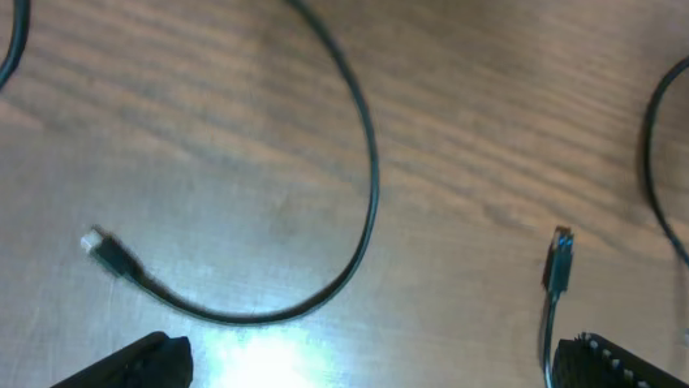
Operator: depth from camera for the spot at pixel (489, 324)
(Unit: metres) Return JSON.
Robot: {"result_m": 0.269}
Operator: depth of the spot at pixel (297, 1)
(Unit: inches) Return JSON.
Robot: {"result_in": 8.9}
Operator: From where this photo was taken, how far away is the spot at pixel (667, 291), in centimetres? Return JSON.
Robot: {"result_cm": 28.7}
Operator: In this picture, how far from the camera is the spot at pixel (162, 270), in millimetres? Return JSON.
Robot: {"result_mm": 235}
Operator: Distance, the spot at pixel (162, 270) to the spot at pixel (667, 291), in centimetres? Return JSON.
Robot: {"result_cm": 33.9}
